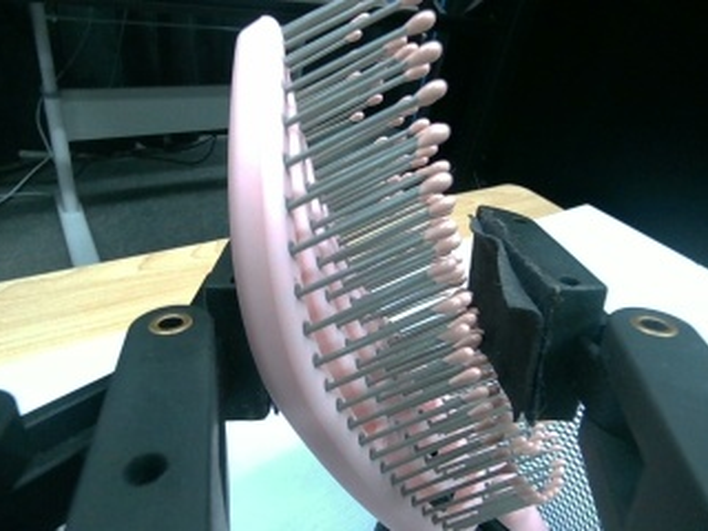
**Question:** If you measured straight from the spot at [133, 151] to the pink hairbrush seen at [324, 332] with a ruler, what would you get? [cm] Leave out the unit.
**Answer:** 208.9

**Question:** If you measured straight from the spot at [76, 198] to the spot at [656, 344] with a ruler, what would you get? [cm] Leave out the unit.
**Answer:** 166.6

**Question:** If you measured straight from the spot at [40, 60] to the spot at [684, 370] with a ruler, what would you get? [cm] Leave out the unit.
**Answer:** 154.5

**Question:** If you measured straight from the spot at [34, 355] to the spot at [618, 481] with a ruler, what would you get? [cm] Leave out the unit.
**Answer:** 29.0

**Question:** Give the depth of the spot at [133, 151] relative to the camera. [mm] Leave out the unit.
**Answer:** 1913

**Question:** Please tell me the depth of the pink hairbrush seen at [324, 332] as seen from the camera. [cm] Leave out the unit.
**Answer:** 7.7

